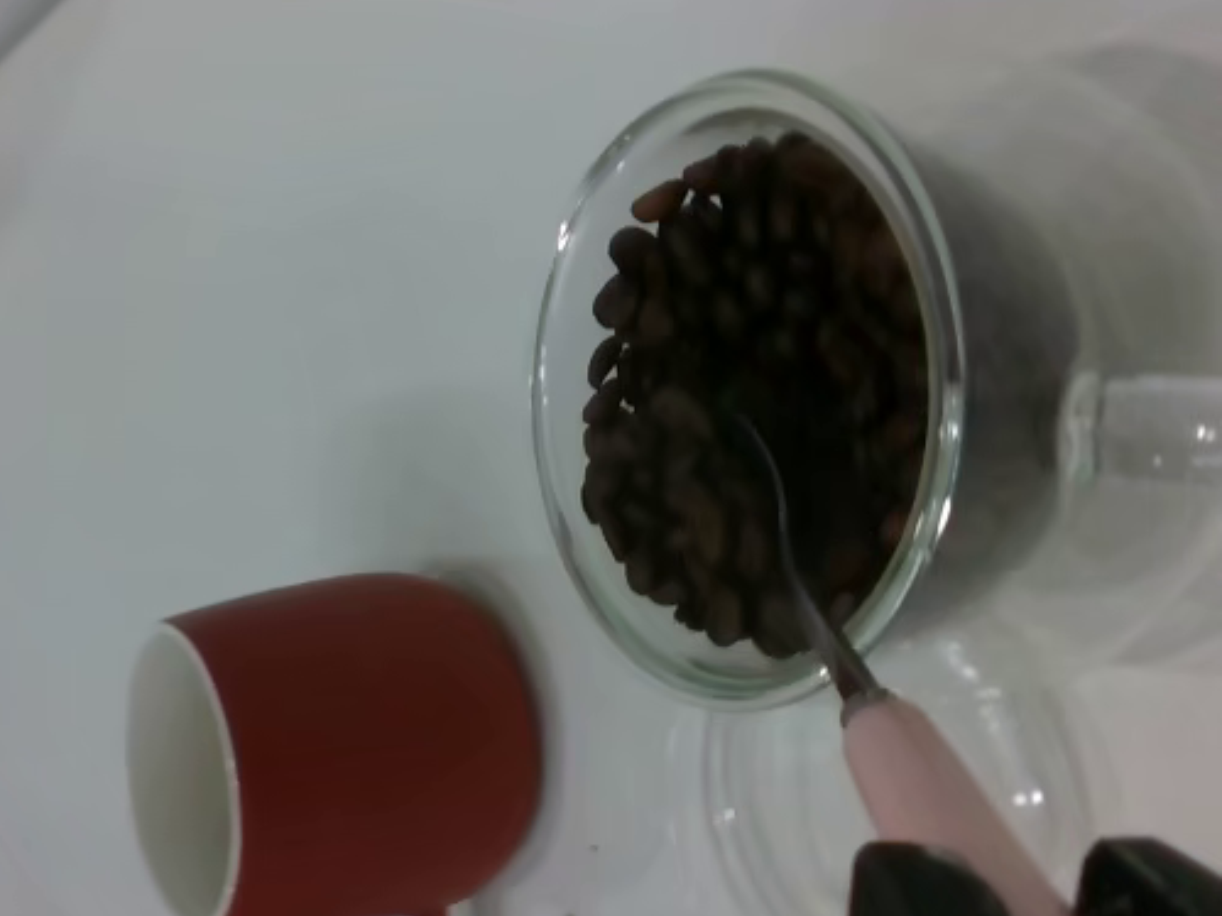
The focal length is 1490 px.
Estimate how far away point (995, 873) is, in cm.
12.1
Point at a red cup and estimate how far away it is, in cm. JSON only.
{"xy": [336, 745], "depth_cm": 34.8}
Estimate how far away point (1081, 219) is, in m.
0.244
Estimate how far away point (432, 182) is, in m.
0.407
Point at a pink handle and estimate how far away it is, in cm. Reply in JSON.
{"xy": [958, 826], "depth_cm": 13.1}
